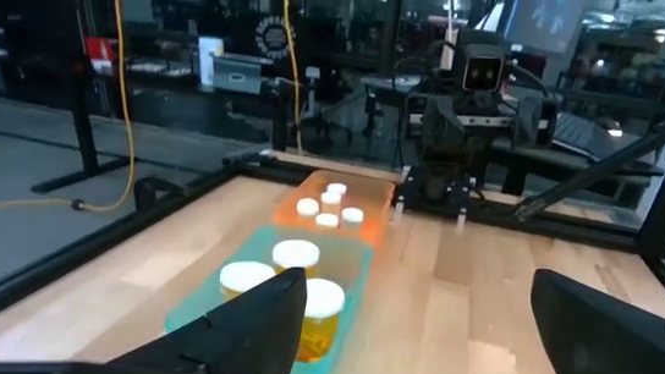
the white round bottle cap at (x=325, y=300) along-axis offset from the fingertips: 0.193 metres
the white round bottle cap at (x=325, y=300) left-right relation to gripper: left
